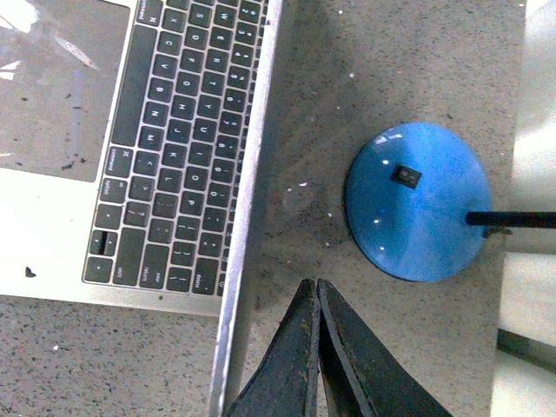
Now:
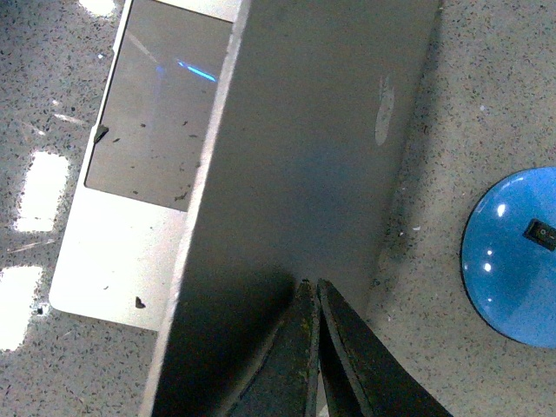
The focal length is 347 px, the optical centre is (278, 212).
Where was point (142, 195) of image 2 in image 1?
[27, 166]
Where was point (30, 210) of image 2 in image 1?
out of view
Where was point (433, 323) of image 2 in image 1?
[326, 270]
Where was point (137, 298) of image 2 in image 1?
[27, 268]
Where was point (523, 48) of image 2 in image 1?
[381, 24]
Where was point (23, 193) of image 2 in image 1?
out of view
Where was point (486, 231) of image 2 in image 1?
[363, 180]
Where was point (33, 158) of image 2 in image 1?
out of view
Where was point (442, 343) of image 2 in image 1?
[337, 288]
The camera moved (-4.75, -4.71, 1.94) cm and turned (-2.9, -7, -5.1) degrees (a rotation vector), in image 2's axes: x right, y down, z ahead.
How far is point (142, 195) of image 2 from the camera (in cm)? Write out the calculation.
Same point in image 1: (27, 166)
Lens distortion: small
Corrected for the turn = (27, 166) rotated by (2.9, 7, 5.1) degrees = (90, 133)
Shift in y = 133 - 195 = -62 px
Pixels from centre = 133 - 212 = -79 px
Depth = (focal length * move down - pixels from centre * move ahead) / shift = (347 * (-4.71) - (-79) * 1.94) / (-62) = (-1634.37 - (-153.26)) / (-62) = -1481.11 / (-62) = 23.9 cm
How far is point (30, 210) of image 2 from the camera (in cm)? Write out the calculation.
Same point in image 1: out of view, so can't triangulate
Estimated depth ≈ 23.5 cm
